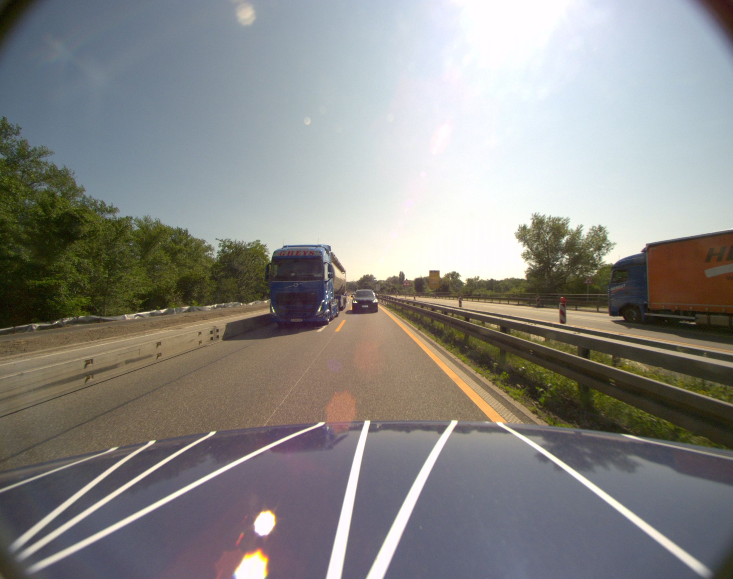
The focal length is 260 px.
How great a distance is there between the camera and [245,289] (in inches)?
1367

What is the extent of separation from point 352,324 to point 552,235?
3349cm

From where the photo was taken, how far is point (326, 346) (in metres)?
7.83

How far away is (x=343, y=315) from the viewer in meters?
18.0

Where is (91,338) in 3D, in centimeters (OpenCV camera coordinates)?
(-1030, 172, 959)

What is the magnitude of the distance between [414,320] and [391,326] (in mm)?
2065

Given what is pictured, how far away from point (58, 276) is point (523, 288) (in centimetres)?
4496

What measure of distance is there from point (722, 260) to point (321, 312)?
15.8m

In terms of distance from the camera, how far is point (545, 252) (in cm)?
3339

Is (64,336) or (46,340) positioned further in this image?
(64,336)

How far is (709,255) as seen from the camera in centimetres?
1028

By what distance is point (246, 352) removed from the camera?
734cm

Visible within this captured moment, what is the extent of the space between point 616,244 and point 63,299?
45.6m

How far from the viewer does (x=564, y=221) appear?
103 feet

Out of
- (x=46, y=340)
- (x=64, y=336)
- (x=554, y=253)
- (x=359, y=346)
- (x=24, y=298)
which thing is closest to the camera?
(x=359, y=346)

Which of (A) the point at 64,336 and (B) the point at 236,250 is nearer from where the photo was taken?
(A) the point at 64,336

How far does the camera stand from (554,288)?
33.7 m

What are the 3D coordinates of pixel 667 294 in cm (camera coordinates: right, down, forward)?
(1372, 11, 1180)

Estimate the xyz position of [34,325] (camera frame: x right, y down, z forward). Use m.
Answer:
(-16.49, 1.62, 12.72)

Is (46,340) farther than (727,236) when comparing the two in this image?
No

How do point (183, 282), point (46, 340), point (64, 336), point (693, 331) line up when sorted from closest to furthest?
point (46, 340) < point (64, 336) < point (693, 331) < point (183, 282)

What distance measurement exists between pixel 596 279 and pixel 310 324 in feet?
113

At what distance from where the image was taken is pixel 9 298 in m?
11.6
